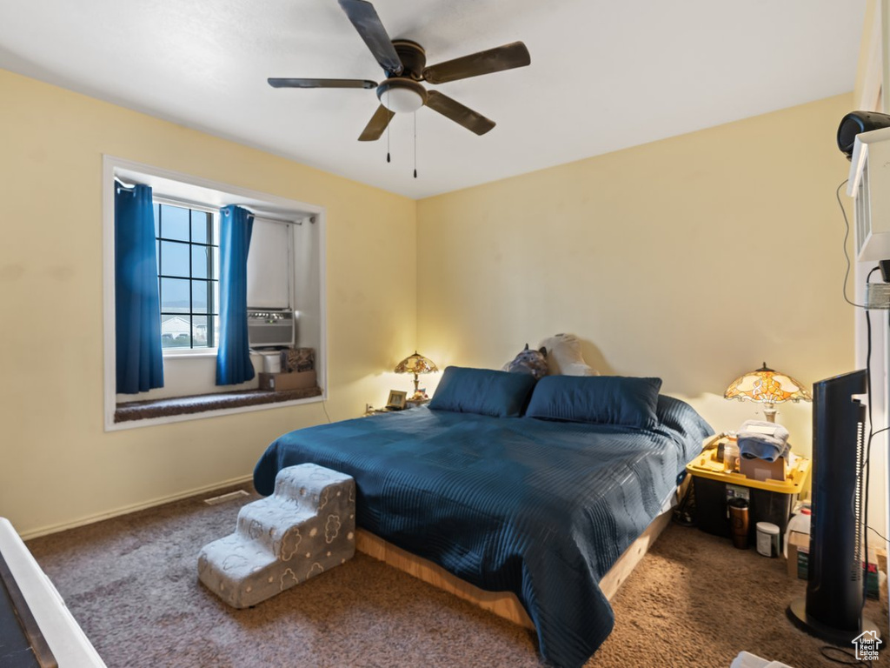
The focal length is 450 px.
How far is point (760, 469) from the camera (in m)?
2.434
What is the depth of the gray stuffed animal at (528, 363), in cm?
371.1
